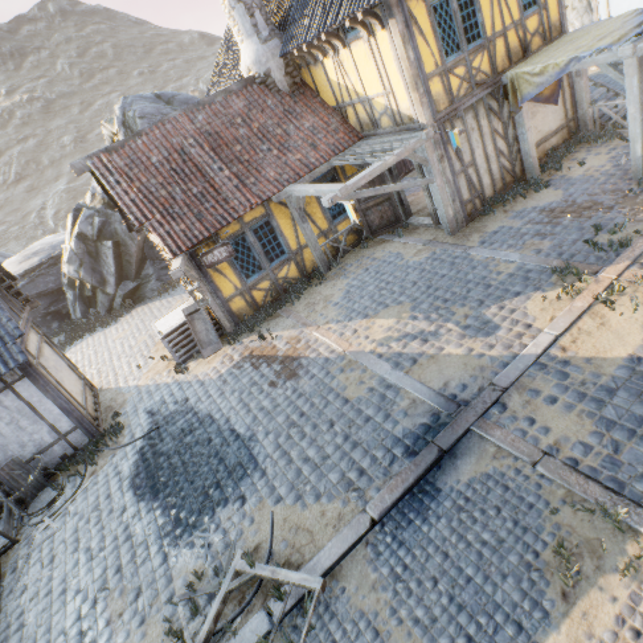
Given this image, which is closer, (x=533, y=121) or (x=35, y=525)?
(x=35, y=525)

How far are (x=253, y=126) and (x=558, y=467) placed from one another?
11235 millimetres

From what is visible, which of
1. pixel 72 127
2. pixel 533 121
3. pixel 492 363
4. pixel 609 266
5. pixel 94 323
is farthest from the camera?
pixel 72 127

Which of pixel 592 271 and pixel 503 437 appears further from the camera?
pixel 592 271

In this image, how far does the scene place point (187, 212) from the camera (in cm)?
1096

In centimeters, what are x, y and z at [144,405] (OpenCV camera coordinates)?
(-469, 220, 1134)

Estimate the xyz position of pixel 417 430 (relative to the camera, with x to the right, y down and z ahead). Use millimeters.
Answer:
(1554, 1748, 7009)

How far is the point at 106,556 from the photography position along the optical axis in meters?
7.73

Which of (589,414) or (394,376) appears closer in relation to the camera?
(589,414)

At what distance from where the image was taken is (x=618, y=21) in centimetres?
981

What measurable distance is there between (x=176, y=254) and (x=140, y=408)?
421 cm

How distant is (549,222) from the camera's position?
33.1ft

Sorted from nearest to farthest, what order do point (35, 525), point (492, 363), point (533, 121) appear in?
point (492, 363) → point (35, 525) → point (533, 121)

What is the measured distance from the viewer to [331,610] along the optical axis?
18.0 ft

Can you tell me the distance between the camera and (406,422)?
7.22m

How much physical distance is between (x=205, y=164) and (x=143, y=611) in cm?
985

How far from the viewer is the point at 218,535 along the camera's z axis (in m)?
7.03

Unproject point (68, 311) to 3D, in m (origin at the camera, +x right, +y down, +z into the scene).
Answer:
(-12.41, -0.54, 20.58)

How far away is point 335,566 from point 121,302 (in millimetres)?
15981

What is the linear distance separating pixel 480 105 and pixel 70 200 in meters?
50.9

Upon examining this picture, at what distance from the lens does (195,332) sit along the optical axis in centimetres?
1243

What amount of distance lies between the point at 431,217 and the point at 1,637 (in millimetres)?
12805

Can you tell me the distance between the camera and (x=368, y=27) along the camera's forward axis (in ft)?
31.4
